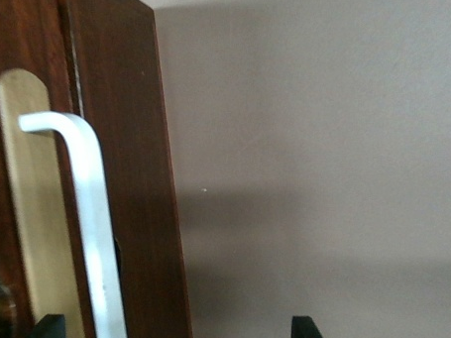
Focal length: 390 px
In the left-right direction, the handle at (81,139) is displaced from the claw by 0.040 m to the left.
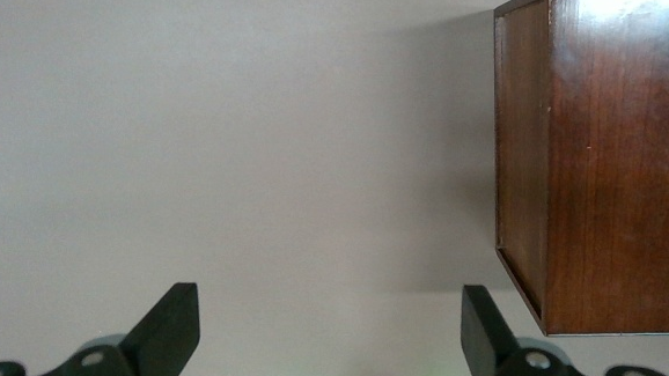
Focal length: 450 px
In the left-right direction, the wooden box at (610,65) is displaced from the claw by 0.238 m to the right.
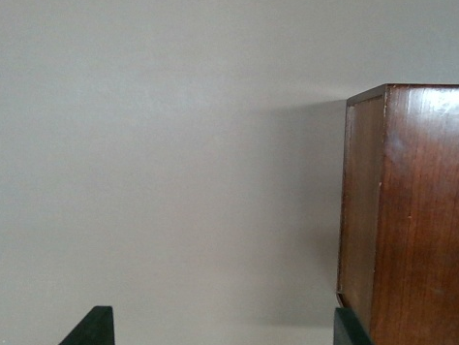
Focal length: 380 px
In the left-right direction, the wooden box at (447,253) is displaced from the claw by 0.246 m to the right.
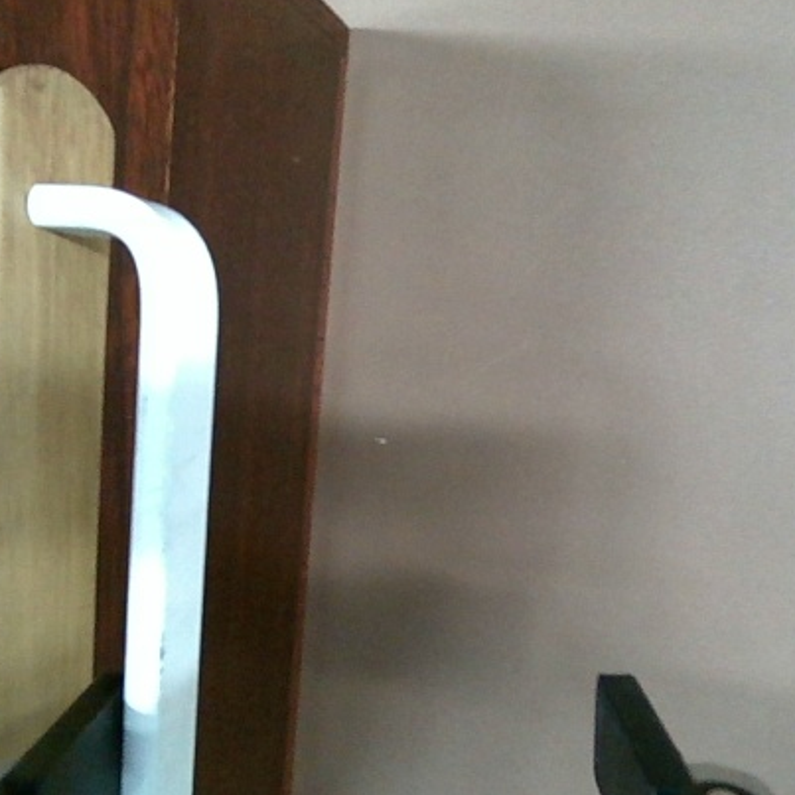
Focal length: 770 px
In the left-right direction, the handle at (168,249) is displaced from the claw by 0.032 m to the left.
